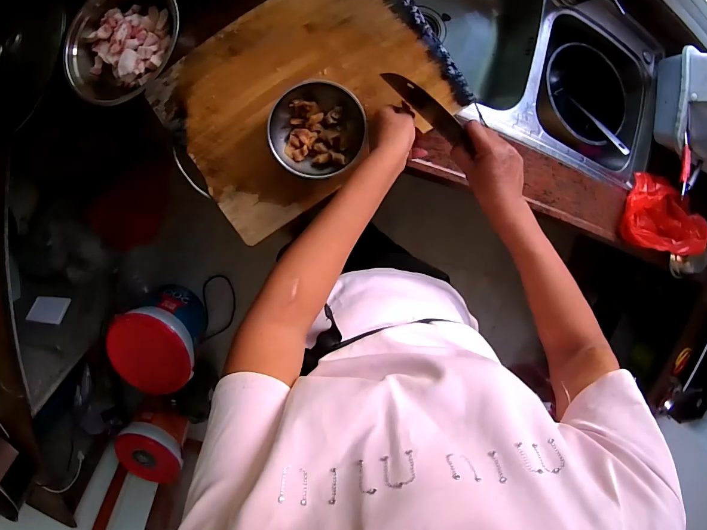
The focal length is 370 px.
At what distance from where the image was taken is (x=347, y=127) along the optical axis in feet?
1.610

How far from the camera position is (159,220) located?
3.959ft

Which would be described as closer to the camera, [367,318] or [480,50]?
[367,318]

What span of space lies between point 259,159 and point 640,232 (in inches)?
31.42

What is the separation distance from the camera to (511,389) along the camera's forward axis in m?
0.257

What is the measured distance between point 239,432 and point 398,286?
0.920ft

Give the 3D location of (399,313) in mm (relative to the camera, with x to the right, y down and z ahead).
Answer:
(52, 55, 411)

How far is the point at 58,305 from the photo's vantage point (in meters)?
1.085

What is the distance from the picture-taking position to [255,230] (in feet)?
1.811

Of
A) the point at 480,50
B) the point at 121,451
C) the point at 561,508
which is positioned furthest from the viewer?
the point at 121,451

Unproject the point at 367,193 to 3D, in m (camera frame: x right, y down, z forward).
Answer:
(0.014, -0.076, 0.384)

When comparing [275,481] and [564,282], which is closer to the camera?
[275,481]

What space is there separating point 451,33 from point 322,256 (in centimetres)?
67.1

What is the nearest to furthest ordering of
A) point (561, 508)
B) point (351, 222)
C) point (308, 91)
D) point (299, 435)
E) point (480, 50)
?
point (561, 508) → point (299, 435) → point (351, 222) → point (308, 91) → point (480, 50)

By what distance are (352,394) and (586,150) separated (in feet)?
2.711

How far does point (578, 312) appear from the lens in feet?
1.235

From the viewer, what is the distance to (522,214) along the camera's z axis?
0.429 meters

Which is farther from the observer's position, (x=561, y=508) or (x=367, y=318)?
(x=367, y=318)

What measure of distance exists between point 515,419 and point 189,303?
133.4 cm

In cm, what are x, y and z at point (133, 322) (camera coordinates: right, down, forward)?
(-72.7, 19.9, 106.0)

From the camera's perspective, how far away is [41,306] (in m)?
1.045

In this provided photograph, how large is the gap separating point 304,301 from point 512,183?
294mm

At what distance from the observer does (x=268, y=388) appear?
265 millimetres
